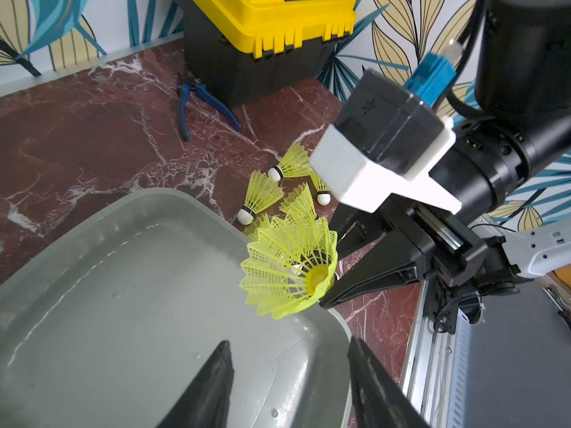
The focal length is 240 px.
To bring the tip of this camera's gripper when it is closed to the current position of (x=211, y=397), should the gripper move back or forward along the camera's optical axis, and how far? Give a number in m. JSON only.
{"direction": "back", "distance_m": 0.025}

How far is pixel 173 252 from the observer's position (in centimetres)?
33.1

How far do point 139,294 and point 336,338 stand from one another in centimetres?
26.1

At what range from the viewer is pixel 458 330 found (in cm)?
46.9

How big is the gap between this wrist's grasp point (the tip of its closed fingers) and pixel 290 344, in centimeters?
27.6

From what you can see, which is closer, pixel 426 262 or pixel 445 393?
pixel 426 262

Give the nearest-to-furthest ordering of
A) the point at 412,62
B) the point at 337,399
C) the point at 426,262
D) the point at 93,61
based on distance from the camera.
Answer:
the point at 426,262 < the point at 337,399 < the point at 93,61 < the point at 412,62

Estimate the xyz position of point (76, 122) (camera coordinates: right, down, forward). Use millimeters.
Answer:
(-310, -127, 362)

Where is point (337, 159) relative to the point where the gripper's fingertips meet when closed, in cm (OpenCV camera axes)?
(2.0, -7.2, 0.8)

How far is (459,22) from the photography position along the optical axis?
1.602 feet

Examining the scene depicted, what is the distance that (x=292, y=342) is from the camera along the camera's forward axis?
344 millimetres

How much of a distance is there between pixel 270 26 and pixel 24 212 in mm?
407

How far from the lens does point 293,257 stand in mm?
164

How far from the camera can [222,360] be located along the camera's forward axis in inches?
3.22

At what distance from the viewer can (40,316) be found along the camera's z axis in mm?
255

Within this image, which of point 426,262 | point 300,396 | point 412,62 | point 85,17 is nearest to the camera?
point 426,262

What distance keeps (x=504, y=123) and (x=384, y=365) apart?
14.68 inches

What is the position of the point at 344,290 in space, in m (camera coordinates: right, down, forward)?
(0.042, 0.051, 0.169)

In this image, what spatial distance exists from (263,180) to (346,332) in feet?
0.78

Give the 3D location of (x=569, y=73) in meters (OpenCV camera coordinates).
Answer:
(0.131, -0.061, 0.107)

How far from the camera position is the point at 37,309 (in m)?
0.25

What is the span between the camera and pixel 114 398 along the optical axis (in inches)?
10.03

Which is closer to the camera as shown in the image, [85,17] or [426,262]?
[426,262]

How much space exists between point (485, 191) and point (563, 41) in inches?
3.03

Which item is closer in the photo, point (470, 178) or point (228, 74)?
point (470, 178)

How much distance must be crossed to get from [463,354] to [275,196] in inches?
17.97

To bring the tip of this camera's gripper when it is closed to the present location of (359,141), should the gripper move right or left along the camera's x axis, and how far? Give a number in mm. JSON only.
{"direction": "right", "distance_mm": 28}
